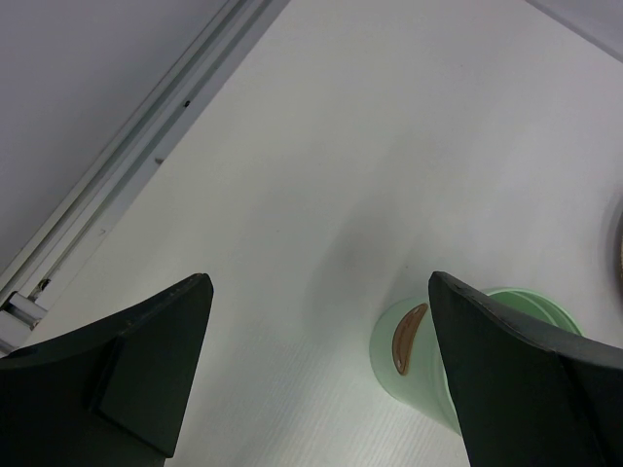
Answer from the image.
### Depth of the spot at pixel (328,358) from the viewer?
The depth is 36.5 cm.

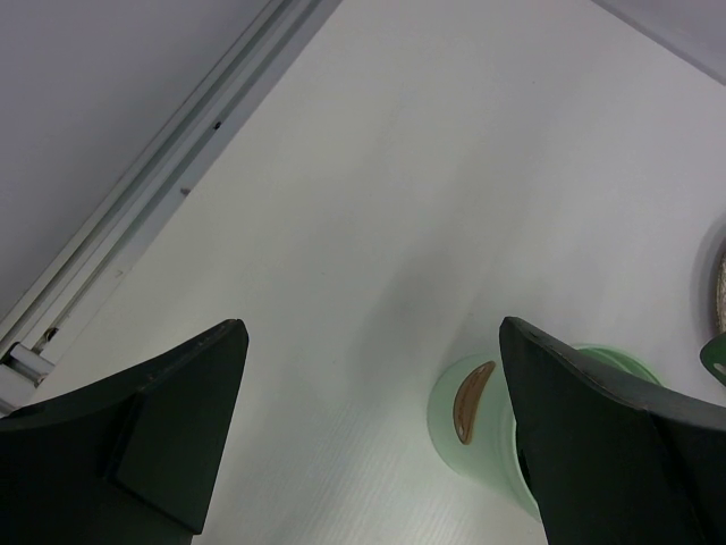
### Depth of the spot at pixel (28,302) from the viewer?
The depth is 37.7 cm.

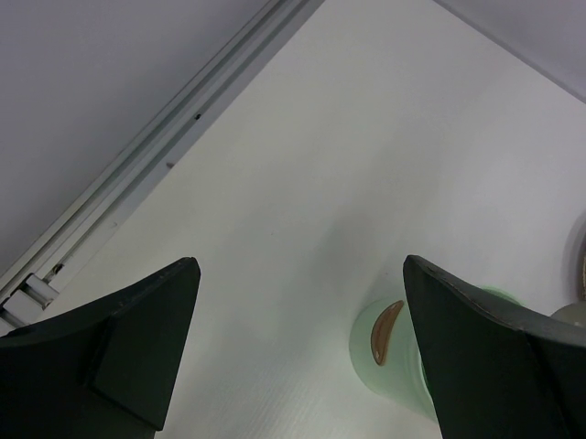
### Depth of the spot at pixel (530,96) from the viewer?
The depth is 51.2 cm.

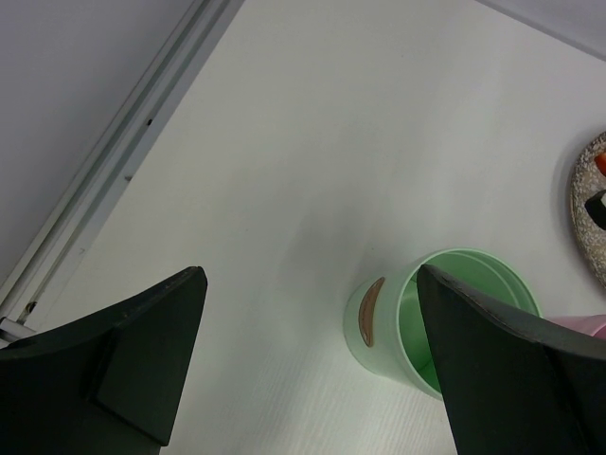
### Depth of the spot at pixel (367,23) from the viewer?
The depth is 48.4 cm.

